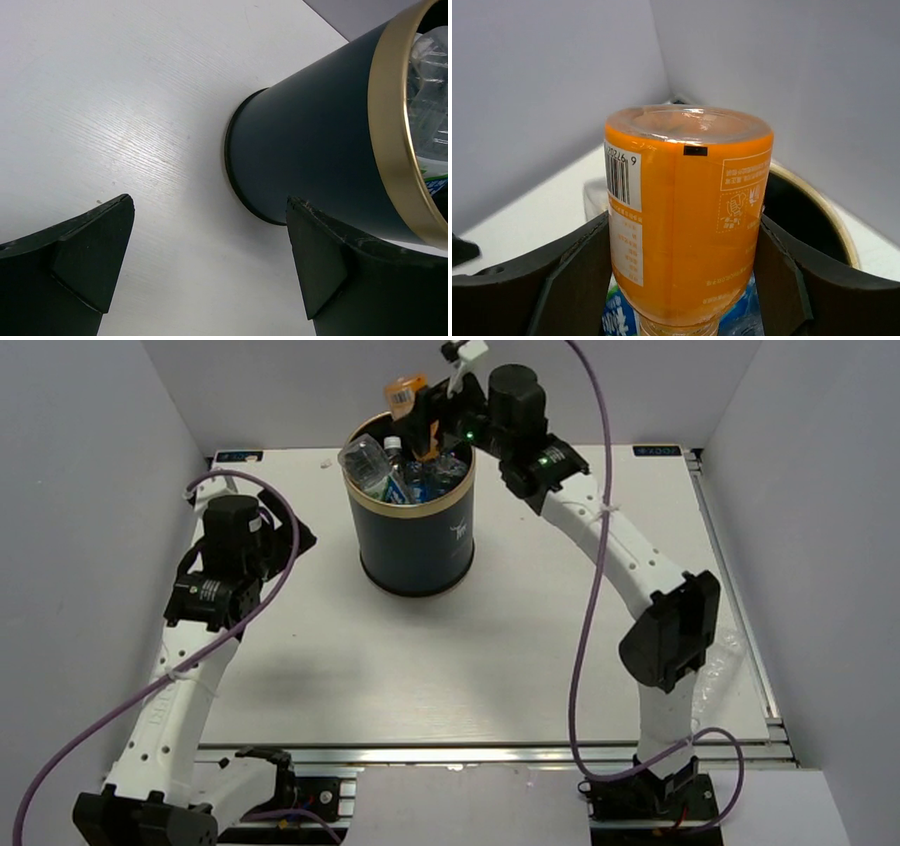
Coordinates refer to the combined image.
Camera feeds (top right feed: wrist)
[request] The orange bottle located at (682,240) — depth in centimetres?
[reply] 10.1
